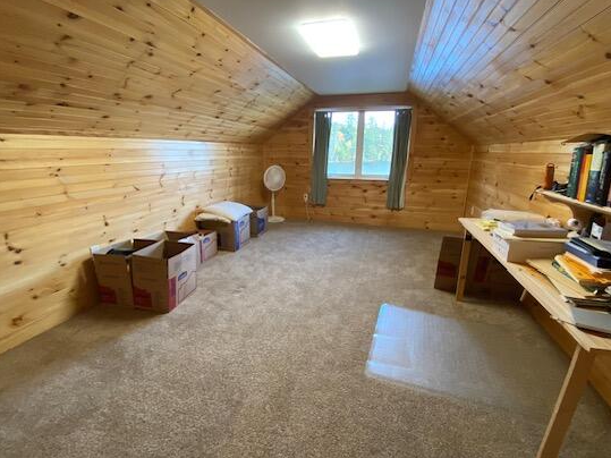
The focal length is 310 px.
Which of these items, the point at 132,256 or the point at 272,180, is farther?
the point at 272,180

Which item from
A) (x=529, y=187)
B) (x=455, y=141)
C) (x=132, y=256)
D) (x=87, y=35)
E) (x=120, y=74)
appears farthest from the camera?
(x=455, y=141)

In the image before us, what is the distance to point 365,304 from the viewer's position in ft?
8.51

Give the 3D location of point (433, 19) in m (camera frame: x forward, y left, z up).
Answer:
(1.94, -0.82, 1.34)

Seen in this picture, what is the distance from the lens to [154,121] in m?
2.72

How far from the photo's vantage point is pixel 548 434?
1.13 metres

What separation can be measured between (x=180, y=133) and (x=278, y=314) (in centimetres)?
221

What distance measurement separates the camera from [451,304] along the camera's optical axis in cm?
263

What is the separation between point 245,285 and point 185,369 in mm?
1144

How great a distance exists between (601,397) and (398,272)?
1756mm

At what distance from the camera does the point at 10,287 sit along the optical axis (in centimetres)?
193

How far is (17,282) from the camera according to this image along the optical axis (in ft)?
6.47

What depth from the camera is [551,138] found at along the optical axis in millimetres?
2499

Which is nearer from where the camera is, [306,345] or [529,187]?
[306,345]

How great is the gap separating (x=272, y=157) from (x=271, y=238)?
5.91ft

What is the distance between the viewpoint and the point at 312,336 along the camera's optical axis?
2.15 metres

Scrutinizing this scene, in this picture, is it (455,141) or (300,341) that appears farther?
(455,141)

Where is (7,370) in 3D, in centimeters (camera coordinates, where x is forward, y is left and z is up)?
(177, 171, -81)

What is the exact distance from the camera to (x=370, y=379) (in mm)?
1752

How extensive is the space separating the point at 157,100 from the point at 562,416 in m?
3.01

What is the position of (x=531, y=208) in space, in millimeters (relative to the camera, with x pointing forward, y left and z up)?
(2820, -2068, 194)

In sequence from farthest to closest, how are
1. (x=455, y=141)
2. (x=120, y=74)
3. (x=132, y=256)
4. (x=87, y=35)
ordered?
(x=455, y=141)
(x=132, y=256)
(x=120, y=74)
(x=87, y=35)

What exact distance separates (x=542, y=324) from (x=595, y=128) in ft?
4.64
